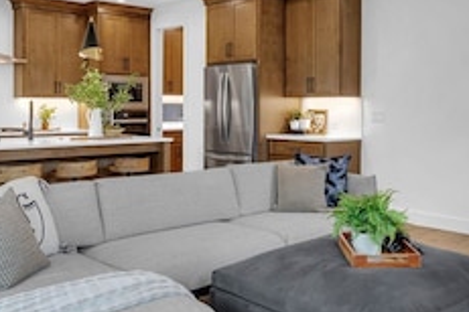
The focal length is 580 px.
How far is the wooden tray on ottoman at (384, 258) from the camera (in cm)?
270.3
